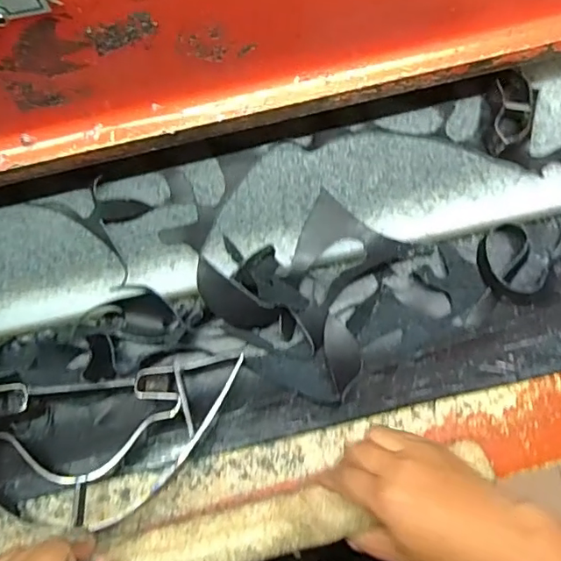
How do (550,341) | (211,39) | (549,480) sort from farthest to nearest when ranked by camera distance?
(549,480), (550,341), (211,39)

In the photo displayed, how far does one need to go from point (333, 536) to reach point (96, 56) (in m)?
0.391

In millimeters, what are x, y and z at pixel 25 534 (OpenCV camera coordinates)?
(-207, 206, 445)

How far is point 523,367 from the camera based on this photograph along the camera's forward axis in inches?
18.25

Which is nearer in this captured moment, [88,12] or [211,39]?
[88,12]

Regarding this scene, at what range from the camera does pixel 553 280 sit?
50.3cm

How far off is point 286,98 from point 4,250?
0.288 meters

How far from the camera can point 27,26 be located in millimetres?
328

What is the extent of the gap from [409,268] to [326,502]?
8.96 inches

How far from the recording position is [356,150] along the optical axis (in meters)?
0.507

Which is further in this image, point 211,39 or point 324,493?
point 324,493

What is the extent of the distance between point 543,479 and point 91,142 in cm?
147.3

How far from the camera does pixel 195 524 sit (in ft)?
1.393

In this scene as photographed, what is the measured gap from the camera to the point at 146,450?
1.518 ft

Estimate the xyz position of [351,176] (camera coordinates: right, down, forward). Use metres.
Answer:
(0.069, -0.100, 0.501)

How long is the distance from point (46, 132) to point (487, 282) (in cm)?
41.6

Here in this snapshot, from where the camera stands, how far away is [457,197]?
49.3 centimetres

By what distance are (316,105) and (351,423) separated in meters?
0.280

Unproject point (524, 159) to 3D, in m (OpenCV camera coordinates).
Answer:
(0.233, -0.116, 0.496)

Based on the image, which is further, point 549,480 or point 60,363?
point 549,480

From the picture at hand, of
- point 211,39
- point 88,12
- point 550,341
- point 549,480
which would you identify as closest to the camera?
point 88,12

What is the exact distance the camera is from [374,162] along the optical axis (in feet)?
1.654

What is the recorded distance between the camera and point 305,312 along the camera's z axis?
0.482 metres
